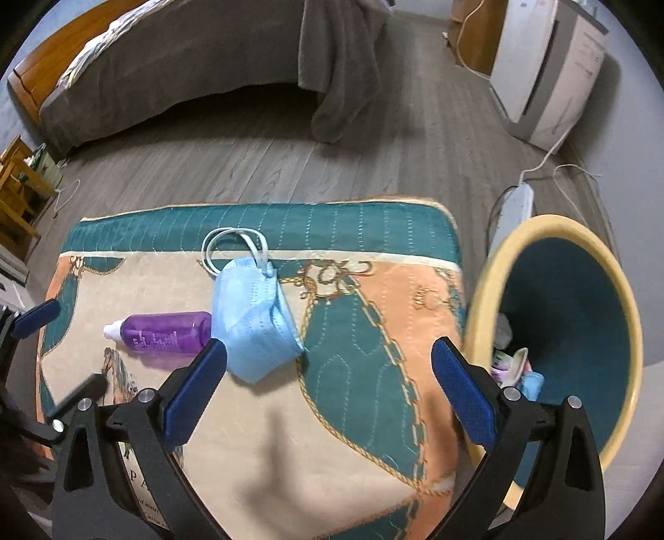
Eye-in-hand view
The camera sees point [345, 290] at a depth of 171mm.
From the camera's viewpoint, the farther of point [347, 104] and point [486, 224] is point [347, 104].
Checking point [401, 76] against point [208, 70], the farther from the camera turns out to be point [401, 76].
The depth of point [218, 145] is 615mm.
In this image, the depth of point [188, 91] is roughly 526mm.
